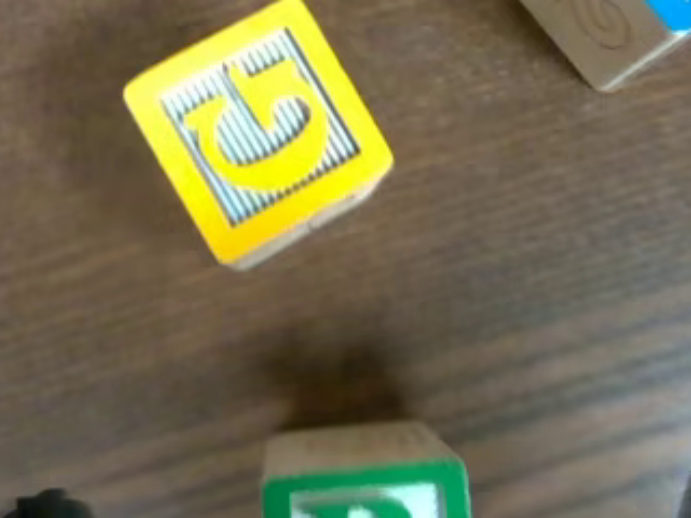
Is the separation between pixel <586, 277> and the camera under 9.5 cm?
No
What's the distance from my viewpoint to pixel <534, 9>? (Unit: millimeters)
Roughly 138 mm
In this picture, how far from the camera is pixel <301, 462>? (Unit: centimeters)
Roughly 10.5 cm
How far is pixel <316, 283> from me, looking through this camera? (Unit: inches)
Roughly 5.3 in
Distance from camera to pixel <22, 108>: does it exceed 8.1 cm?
Yes
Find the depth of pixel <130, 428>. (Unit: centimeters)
Roughly 13.2 cm
